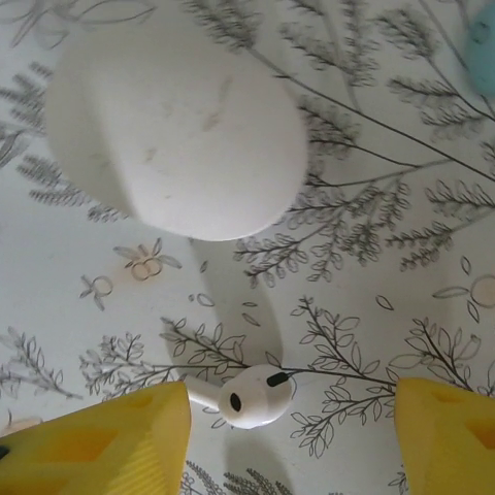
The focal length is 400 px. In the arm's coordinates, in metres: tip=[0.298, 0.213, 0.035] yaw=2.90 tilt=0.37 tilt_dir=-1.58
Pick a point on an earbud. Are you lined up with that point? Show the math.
Earbud: pixel (252, 396)
Where the gripper would land: (298, 365)
Offset right in the image ≈ -0.011 m
Offset up in the image ≈ -0.003 m
Image right, in the arm's axes = (cos(yaw), sin(yaw)) = (cos(2.90), sin(2.90)) = (-0.971, 0.239)
Image up, in the arm's axes = (-sin(yaw), cos(yaw)) = (-0.239, -0.971)
Move = offset right × image right + offset up × image up = -0.011 × (-0.971, 0.239) + (-0.003) × (-0.239, -0.971) = (0.011, 0.000) m
Goal = tip + move = (0.298, 0.213) + (0.011, 0.000) = (0.309, 0.213) m
Distance to move = √(0.011² + 0.000²) = 0.011 m
Lined up (within 0.02 m)? 0.011 < 0.02, so yes
